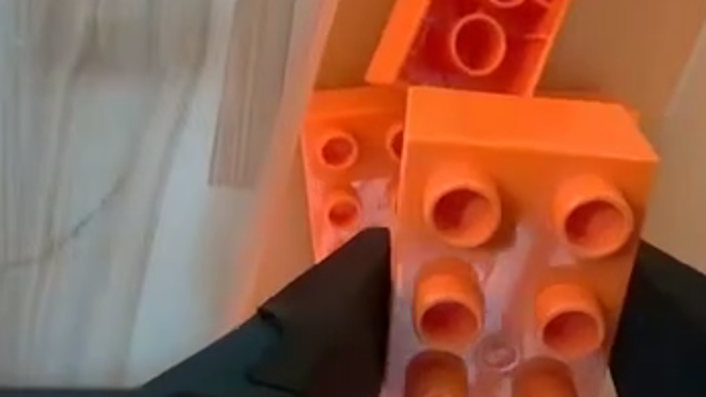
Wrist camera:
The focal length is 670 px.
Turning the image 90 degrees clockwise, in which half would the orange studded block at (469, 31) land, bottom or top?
bottom
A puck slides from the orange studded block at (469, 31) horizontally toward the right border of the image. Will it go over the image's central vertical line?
no
